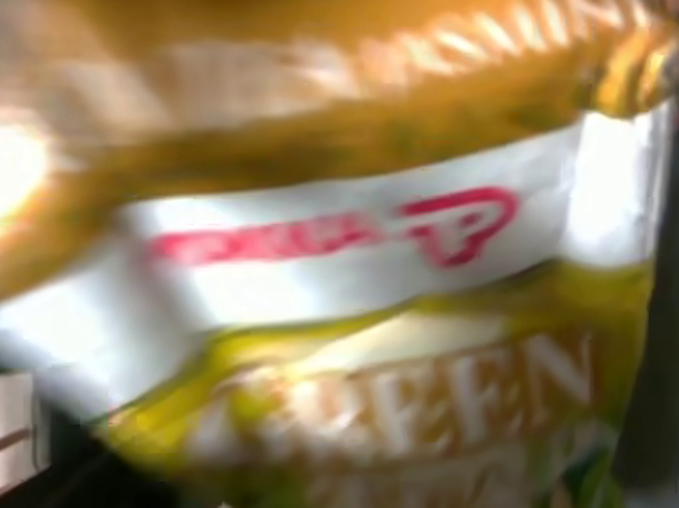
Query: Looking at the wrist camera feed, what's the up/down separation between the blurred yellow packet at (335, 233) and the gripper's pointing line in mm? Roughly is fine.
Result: 54 up
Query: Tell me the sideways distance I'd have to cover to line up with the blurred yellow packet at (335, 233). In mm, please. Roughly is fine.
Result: 5 left
